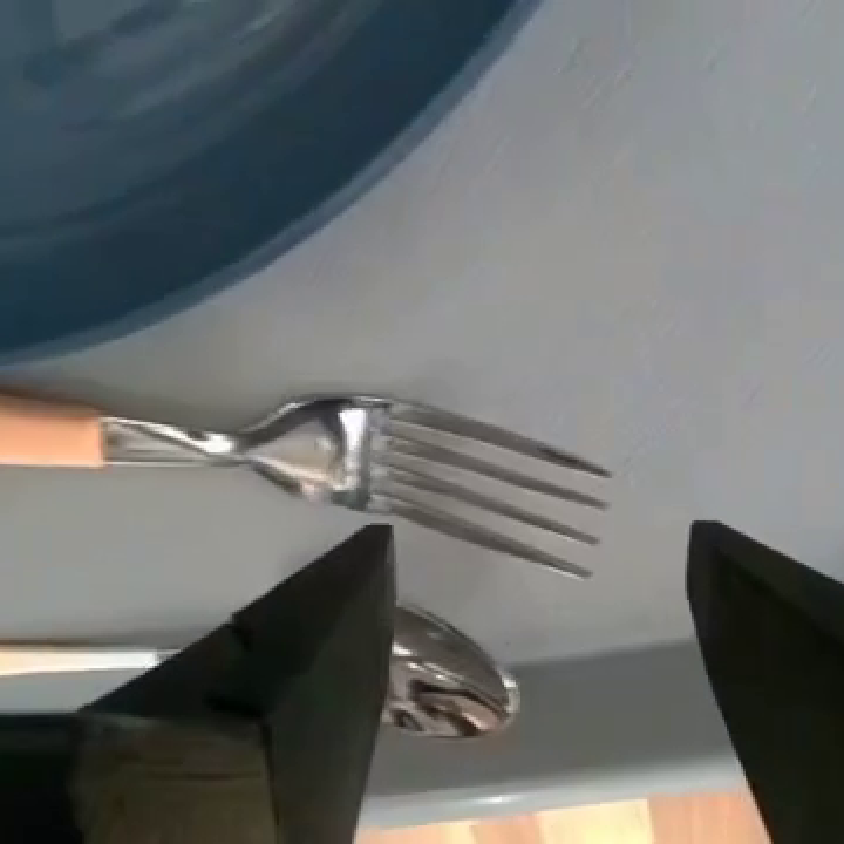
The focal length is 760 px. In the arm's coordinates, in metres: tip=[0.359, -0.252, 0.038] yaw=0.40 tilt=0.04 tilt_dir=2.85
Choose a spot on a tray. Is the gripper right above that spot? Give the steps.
Tray: at (770, 282)
Where the gripper would land: (539, 452)
Offset right in the picture: about 0.040 m
Offset up in the picture: about 0.032 m
Picture right, in the arm's axes = (cos(yaw), sin(yaw)) = (cos(0.40), sin(0.40)) = (0.921, 0.389)
Picture up, in the arm's axes = (-sin(yaw), cos(yaw)) = (-0.389, 0.921)
Move = offset right * picture right + offset up * picture up = 0.040 * (0.921, 0.389) + 0.032 * (-0.389, 0.921) = (0.024, 0.045) m
New position = tip + move = (0.359, -0.252) + (0.024, 0.045) = (0.383, -0.207) m
Length of the move = sqrt(0.024^2 + 0.045^2) = 0.051 m
Lined up (within 0.02 m)? 0.051 >= 0.02, so no
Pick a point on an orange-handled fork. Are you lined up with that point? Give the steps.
Orange-handled fork: at (186, 439)
Where the gripper would land: (539, 452)
Offset right in the picture: about -0.069 m
Offset up in the picture: about 0.002 m
Picture right, in the arm's axes = (cos(yaw), sin(yaw)) = (cos(0.40), sin(0.40)) = (0.921, 0.389)
Picture up, in the arm's axes = (-sin(yaw), cos(yaw)) = (-0.389, 0.921)
Move = offset right * picture right + offset up * picture up = -0.069 * (0.921, 0.389) + 0.002 * (-0.389, 0.921) = (-0.064, -0.025) m
New position = tip + move = (0.359, -0.252) + (-0.064, -0.025) = (0.295, -0.277) m
Length of the move = sqrt((-0.064)^2 + (-0.025)^2) = 0.069 m
Lined up (within 0.02 m)? 0.069 >= 0.02, so no
